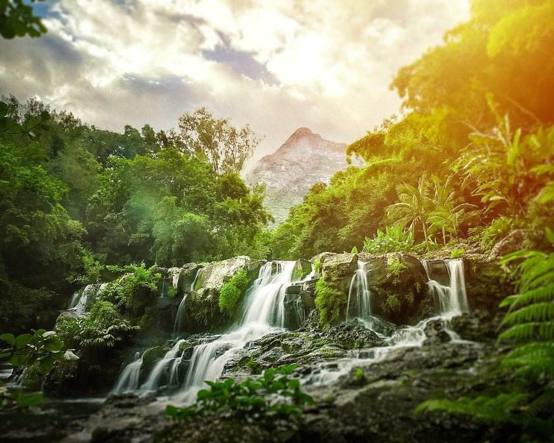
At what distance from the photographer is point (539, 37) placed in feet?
13.0

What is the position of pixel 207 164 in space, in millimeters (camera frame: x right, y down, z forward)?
(-5029, -4123, 21750)

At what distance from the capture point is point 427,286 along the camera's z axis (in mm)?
7879

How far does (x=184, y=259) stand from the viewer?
19.0 metres

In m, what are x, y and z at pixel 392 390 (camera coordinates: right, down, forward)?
(1.40, 2.05, 3.65)

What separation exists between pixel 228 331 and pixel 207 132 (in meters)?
18.8

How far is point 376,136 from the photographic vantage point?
1541cm

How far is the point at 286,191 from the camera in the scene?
2950 inches

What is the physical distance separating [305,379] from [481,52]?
5737mm

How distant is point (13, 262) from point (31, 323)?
3.45 m

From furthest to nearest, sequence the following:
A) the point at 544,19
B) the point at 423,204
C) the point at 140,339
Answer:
the point at 423,204 → the point at 140,339 → the point at 544,19

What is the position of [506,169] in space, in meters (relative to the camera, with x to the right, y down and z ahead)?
(3.60, -0.82, 4.73)

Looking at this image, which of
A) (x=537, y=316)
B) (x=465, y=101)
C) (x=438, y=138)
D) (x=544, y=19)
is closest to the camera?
(x=537, y=316)

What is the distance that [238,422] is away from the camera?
3184 mm

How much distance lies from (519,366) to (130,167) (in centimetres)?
2137

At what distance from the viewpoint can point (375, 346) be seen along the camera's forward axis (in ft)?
20.0

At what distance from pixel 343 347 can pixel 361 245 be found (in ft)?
41.5

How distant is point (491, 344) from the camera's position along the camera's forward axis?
437cm

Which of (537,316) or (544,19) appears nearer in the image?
(537,316)

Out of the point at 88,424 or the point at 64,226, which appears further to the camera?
the point at 64,226

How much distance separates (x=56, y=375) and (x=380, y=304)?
29.2ft

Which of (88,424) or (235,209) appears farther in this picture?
(235,209)

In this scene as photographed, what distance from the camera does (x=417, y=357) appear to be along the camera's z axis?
14.9 feet
